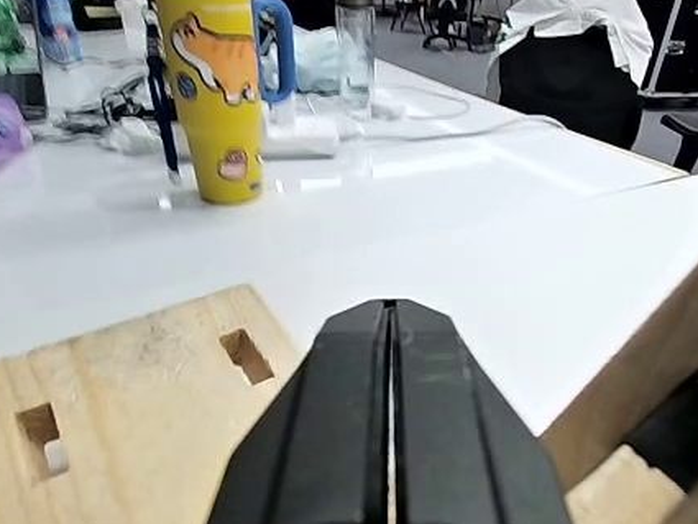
Estimate depth: the slotted seat board at pixel <128, 459>. A rough figure will do.
Answer:
Roughly 7 inches from the viewpoint.
Is the camera closer to the point at <299, 239> than to the point at <503, 41>? Return a boolean.
Answer:
True
Measured from the camera, is the point at <255, 232> farther than the point at <102, 66>? Return a boolean.
Answer:
False
How far into the scene is the point at <436, 276>, counting from the camera? A rough figure will do.
Answer:
I'd estimate 16 inches.
Give me the range from the camera to the point at <613, 243>. A rough figure will do.
Answer:
Its depth is about 18 inches.
the depth at the point at <125, 263>? A rough figure will do.
Answer:
Roughly 17 inches.
